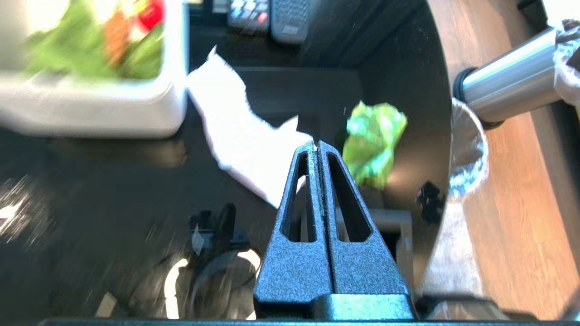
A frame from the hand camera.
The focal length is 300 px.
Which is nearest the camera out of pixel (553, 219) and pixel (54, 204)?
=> Pixel (54, 204).
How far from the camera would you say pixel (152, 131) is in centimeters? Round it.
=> 28 centimetres.
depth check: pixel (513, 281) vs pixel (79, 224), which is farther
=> Pixel (513, 281).
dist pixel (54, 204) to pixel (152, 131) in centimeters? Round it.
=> 11 centimetres.
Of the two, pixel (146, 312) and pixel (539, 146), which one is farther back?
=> Pixel (539, 146).
